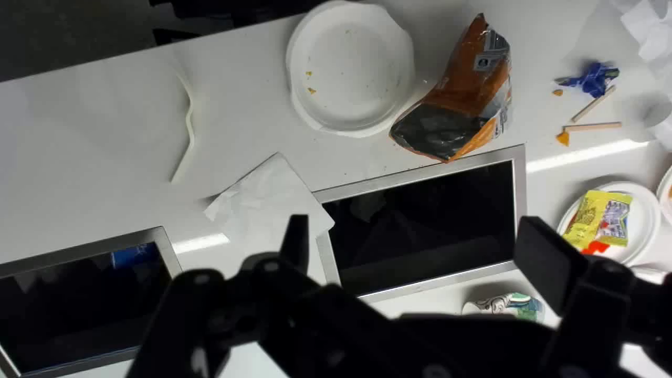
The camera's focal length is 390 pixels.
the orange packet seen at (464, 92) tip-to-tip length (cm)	14
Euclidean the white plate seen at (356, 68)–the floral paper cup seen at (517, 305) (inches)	15
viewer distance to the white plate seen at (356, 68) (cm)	44
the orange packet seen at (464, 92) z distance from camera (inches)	14
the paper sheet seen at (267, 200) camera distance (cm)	49
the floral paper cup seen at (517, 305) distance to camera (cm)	54
